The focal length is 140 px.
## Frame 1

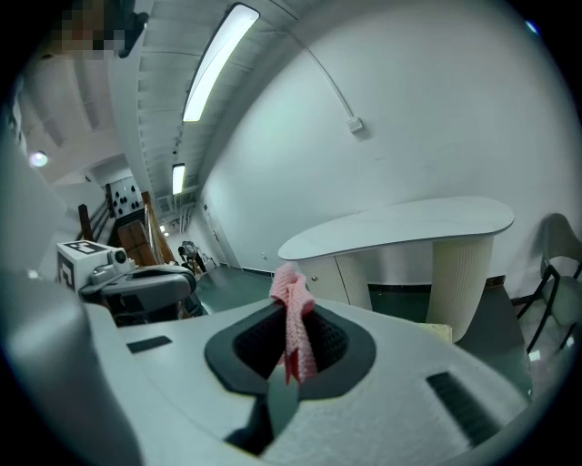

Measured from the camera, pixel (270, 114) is 1.10 m away.
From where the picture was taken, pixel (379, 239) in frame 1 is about 0.48 m away.
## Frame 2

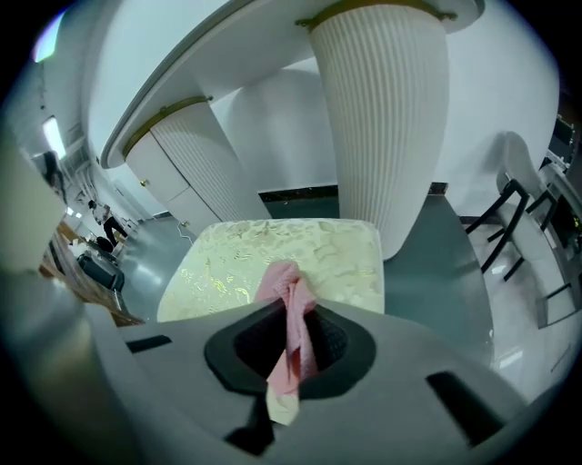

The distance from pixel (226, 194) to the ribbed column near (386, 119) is 0.55 m.
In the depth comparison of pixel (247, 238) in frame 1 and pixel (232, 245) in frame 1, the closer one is pixel (247, 238) in frame 1.
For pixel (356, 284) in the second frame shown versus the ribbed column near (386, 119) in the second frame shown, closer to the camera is pixel (356, 284) in the second frame shown.
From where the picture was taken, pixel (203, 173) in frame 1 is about 2.65 m away.
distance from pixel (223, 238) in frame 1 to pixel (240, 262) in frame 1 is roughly 0.77 m
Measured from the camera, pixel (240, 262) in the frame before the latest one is 3.04 m away.
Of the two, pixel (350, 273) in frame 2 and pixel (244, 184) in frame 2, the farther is pixel (244, 184) in frame 2.
